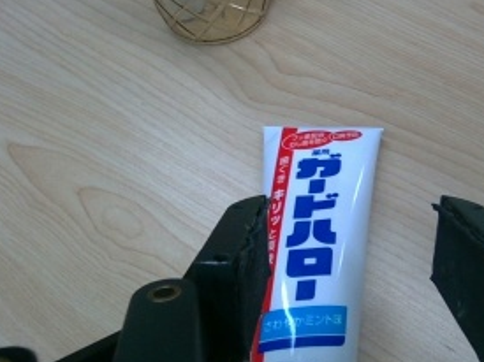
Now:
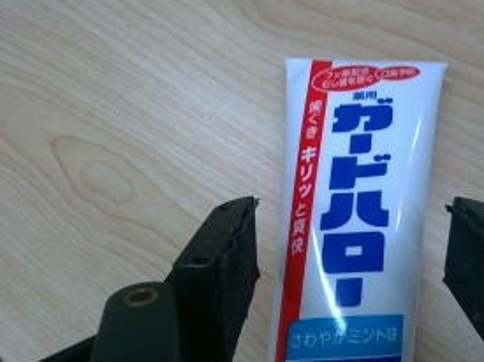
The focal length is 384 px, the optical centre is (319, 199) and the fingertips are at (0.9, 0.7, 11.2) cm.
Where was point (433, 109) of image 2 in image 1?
[373, 161]
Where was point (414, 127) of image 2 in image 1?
[358, 174]
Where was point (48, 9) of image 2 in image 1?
[81, 92]
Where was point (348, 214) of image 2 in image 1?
[307, 236]
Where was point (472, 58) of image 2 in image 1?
[404, 124]
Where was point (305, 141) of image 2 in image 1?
[276, 185]
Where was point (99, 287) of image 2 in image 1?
[112, 305]
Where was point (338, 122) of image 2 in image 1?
[301, 171]
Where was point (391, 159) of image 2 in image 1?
[339, 196]
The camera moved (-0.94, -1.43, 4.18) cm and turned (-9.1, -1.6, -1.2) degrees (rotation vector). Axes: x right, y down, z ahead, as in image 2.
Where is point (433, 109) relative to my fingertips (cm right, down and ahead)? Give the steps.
Match in image 1: (373, 161)
Lens distortion: small
Corrected for the turn = (373, 161) rotated by (9.1, 1.6, 1.2) degrees = (387, 99)
Disparity in x = 387 - 433 = -46 px
Pixels from centre = 387 - 319 = 68 px
Depth = (focal length * move right - pixels from centre * move ahead) / disparity = (384 * (-0.94) - 68 * 4.18) / (-46) = (-360.96 - 284.24) / (-46) = -645.2 / (-46) = 14.0 cm
Right of the camera = (x - centre x) * depth / focal length = (433 - 319) * 14.0 / 384 = 4.2 cm
Down from the camera = (y - centre y) * depth / focal length = (109 - 199) * 14.0 / 384 = -3.3 cm
Offset = (right, down, depth) - fingertips = (4.2, -3.3, 14.0) - (0.9, 0.7, 11.2) = (3.3, -4.0, 2.8) cm
If I closed now, would that point be between the fingertips? no
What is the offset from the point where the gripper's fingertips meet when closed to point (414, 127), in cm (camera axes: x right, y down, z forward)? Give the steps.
Match in image 1: (358, 174)
Lens distortion: small
Corrected for the turn = (358, 174) rotated by (9.1, 1.6, 1.2) degrees = (371, 112)
Disparity in x = 371 - 414 = -43 px
Pixels from centre = 371 - 319 = 52 px
Depth = (focal length * move right - pixels from centre * move ahead) / disparity = (384 * (-0.94) - 52 * 4.18) / (-43) = (-360.96 - 217.36) / (-43) = -578.32 / (-43) = 13.4 cm
Right of the camera = (x - centre x) * depth / focal length = (414 - 319) * 13.4 / 384 = 3.3 cm
Down from the camera = (y - centre y) * depth / focal length = (127 - 199) * 13.4 / 384 = -2.5 cm
Offset = (right, down, depth) - fingertips = (3.3, -2.5, 13.4) - (0.9, 0.7, 11.2) = (2.4, -3.2, 2.2) cm
If I closed now, would that point be between the fingertips? no
